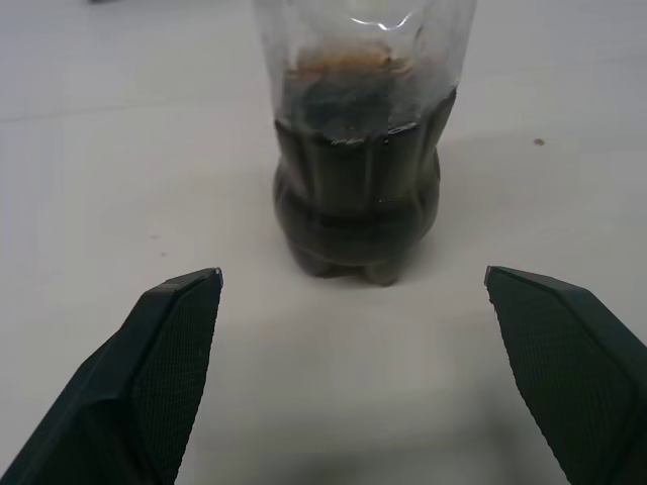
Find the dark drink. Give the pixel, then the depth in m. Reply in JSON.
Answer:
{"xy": [356, 187], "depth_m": 0.110}

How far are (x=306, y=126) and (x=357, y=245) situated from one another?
0.040 meters

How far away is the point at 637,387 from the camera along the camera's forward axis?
0.057 meters

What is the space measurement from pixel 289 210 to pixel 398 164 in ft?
0.126

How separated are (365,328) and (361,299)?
0.038 feet

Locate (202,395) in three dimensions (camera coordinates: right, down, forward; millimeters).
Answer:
(-28, 35, 93)

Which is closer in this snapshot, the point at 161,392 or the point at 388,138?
the point at 161,392

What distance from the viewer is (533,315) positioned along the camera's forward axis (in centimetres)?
8.2

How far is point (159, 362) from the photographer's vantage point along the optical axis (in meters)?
0.065

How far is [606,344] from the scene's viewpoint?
0.064m

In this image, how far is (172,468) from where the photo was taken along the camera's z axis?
0.232 ft

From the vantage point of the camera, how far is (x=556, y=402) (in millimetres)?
74

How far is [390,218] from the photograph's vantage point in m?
0.120

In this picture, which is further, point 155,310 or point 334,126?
point 334,126

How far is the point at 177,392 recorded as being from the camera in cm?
7.0

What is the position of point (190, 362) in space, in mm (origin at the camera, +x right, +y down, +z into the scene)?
(-26, 23, 78)

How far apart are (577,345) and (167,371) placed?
0.232 feet
